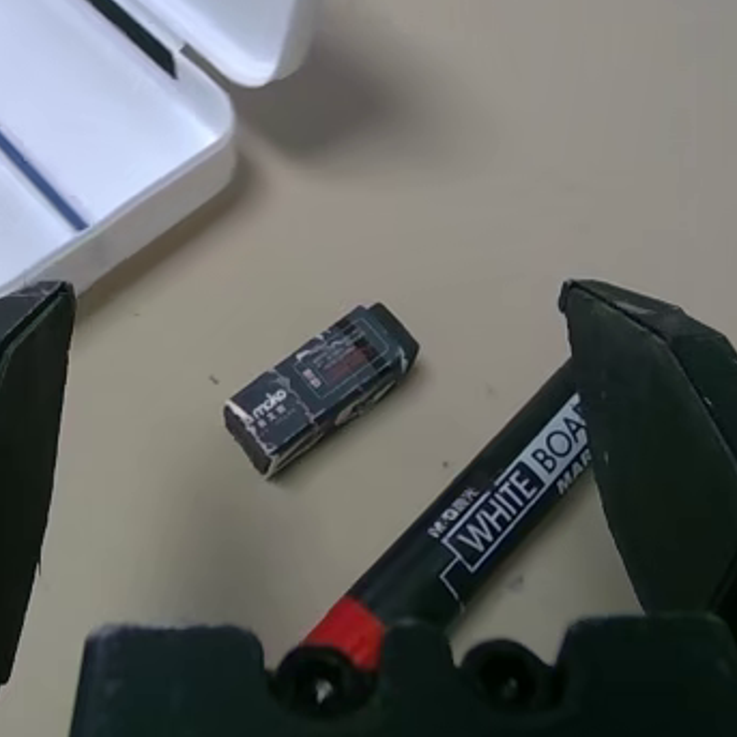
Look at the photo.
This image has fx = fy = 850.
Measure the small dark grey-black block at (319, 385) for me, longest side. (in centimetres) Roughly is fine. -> 4 cm.
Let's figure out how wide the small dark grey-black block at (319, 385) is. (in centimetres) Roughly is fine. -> 2 cm.
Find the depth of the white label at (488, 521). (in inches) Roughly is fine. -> 6 in.
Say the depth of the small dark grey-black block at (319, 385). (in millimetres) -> 176 mm.
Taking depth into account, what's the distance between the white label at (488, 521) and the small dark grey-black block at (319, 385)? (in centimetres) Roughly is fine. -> 4 cm.
